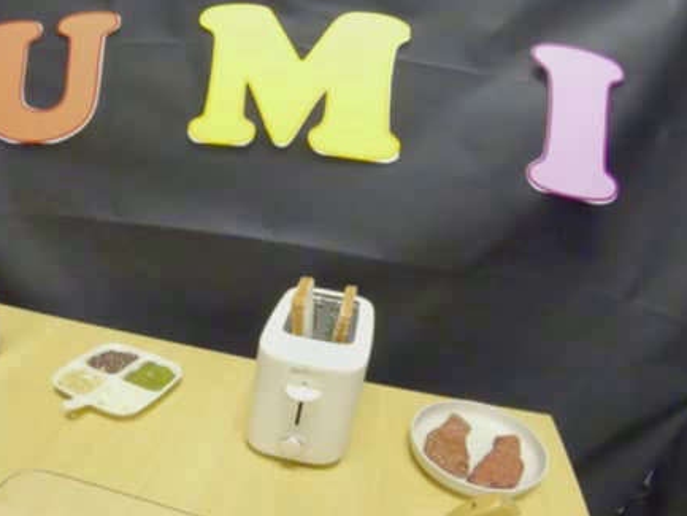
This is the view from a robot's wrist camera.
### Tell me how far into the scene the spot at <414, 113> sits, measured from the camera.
844 mm

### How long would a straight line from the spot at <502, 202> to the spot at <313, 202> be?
325 mm

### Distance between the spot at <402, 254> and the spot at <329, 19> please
488 mm

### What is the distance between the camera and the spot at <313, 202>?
883 mm

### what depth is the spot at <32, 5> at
773 mm

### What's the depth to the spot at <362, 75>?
845 mm

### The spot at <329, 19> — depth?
825 mm

